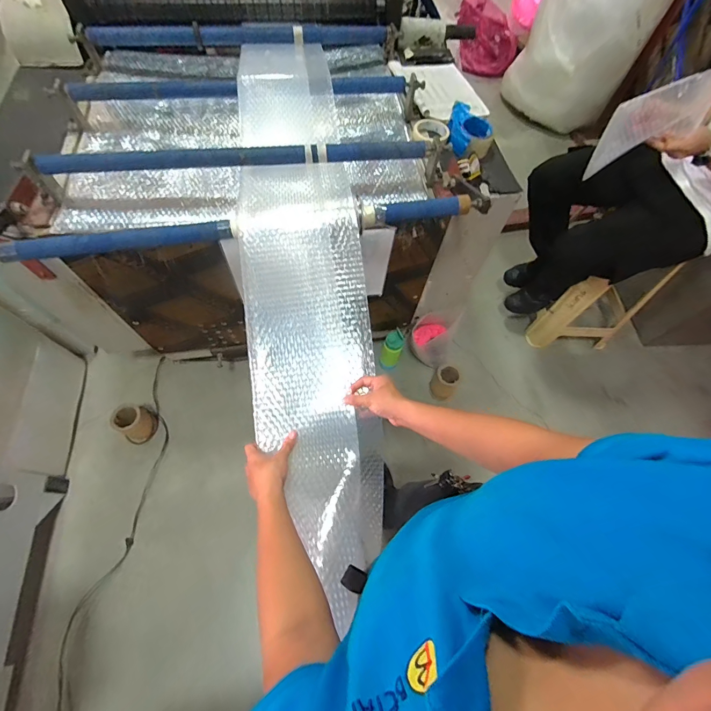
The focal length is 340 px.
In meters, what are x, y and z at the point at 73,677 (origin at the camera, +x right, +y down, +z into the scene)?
(-0.806, 0.921, 0.985)

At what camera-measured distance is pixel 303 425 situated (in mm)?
604

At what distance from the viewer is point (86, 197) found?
764mm

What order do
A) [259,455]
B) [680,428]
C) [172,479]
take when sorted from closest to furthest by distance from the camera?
[259,455], [172,479], [680,428]

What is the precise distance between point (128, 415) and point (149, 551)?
0.452 m

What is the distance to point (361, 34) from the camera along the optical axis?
100.7 centimetres

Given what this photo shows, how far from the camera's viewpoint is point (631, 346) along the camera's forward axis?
1.539 meters

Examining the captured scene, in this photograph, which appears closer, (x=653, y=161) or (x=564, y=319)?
(x=653, y=161)

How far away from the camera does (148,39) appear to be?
1014 millimetres

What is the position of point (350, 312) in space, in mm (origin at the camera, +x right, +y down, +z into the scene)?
(-9, -78, 628)

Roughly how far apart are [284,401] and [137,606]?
99.0 cm

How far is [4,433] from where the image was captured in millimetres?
1007

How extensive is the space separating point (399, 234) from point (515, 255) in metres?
0.975

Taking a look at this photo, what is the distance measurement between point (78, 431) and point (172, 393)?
34.9 centimetres

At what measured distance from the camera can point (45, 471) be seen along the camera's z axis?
44.56 inches

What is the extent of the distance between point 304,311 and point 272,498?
1.037ft

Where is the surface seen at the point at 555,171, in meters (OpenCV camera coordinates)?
(0.663, -0.611, 1.142)

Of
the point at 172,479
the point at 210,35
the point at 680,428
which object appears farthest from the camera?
the point at 680,428

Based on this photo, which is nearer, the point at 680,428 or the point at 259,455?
the point at 259,455

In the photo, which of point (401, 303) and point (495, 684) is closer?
point (495, 684)

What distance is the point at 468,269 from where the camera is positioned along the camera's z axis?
3.594 feet

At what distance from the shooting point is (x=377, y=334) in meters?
1.280

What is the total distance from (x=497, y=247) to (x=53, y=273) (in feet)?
5.405
